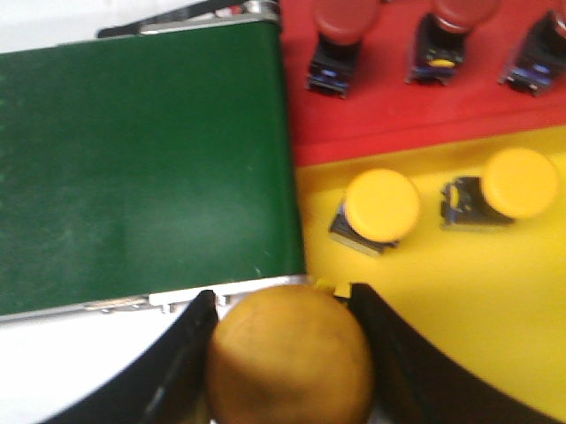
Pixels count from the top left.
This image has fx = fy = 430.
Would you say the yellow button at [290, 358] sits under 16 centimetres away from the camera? yes
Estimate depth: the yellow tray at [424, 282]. 28.2 centimetres
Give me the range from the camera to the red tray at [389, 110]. 30.7 centimetres
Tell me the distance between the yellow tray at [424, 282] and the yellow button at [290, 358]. 21.7 centimetres
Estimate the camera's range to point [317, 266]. 28.5 centimetres
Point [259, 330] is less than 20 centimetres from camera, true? yes
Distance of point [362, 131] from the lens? 30.4 centimetres
